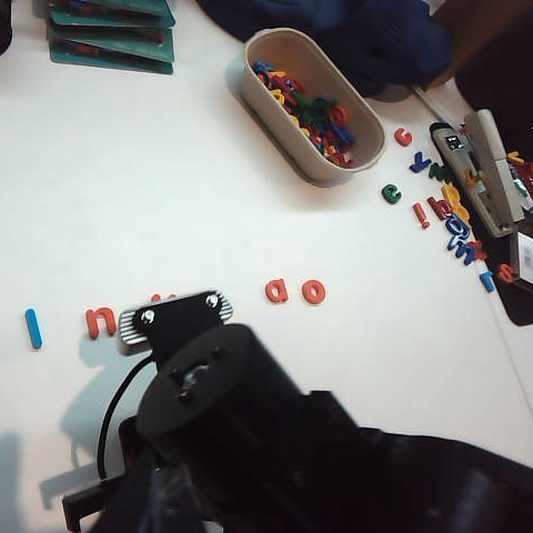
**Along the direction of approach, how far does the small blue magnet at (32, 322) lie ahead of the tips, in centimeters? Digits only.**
26.0

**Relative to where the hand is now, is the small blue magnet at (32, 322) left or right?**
left

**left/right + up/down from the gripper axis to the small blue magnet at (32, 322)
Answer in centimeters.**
13.1 to the left / 15.0 down

